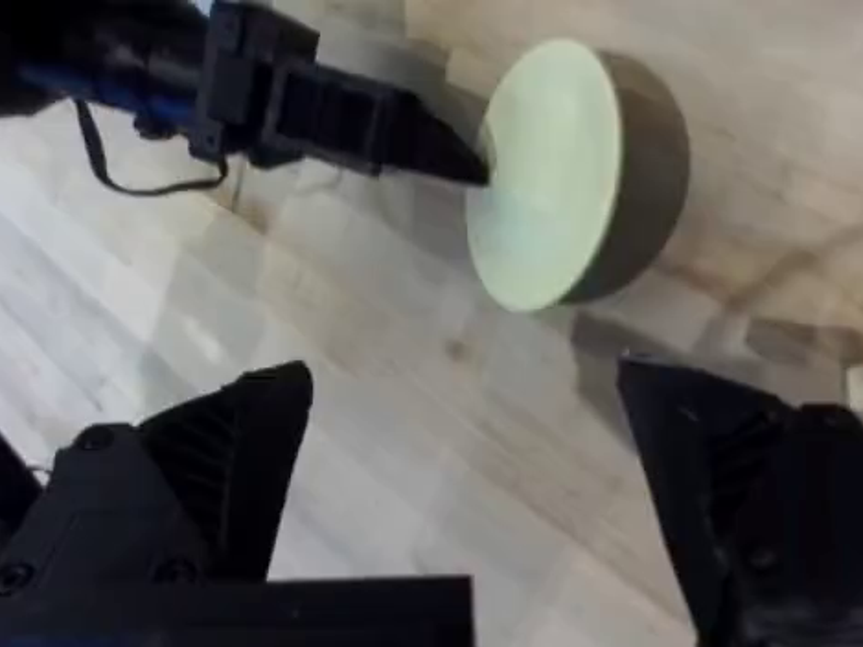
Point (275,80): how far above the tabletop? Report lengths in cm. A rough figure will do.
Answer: 10
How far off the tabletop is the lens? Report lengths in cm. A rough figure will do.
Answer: 29
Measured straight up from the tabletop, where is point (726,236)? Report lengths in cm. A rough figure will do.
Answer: 0
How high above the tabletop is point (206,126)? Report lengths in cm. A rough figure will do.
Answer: 12
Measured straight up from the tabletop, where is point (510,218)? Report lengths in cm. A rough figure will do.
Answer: 2
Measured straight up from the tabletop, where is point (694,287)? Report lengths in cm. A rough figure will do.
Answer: 0
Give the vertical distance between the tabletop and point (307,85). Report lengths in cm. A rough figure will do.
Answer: 9
